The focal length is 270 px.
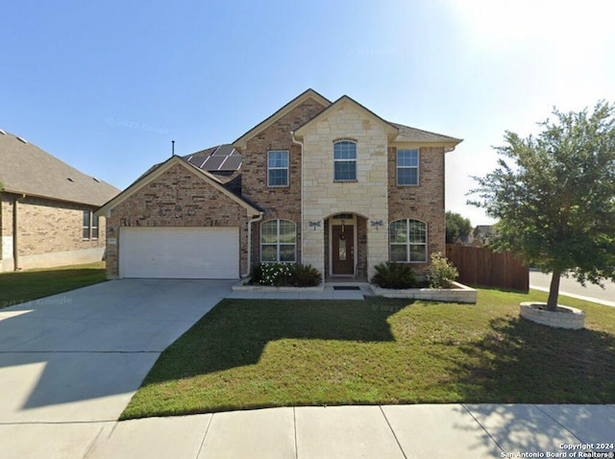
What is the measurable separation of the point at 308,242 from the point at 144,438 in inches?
343

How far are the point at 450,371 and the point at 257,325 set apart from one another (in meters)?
4.06

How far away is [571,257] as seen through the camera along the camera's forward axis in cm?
665

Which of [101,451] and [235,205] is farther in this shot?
[235,205]

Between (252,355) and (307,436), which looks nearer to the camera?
(307,436)

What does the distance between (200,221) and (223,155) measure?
6.40 metres

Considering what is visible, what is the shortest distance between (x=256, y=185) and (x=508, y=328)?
407 inches

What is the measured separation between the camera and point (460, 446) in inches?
116

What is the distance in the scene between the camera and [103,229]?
75.3ft

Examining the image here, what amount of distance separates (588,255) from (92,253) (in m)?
27.8

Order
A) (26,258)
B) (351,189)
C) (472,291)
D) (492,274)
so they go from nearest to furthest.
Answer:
(472,291)
(351,189)
(492,274)
(26,258)

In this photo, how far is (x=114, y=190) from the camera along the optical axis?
2744cm

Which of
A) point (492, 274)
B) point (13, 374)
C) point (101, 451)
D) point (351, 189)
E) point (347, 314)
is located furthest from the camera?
point (492, 274)

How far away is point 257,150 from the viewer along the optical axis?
12.6 m

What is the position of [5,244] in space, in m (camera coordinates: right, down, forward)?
(-16.49, 0.81, 14.98)

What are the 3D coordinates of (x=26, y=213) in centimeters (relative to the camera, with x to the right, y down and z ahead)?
(-1647, -93, 1608)

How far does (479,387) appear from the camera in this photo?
407cm

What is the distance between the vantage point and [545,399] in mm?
3791

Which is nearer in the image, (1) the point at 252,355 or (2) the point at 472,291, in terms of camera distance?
(1) the point at 252,355

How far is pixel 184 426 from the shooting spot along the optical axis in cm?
317

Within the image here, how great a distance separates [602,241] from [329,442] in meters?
8.12

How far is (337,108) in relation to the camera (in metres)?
11.3

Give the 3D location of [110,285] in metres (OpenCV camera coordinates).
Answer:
(-7.78, 2.22, 10.82)
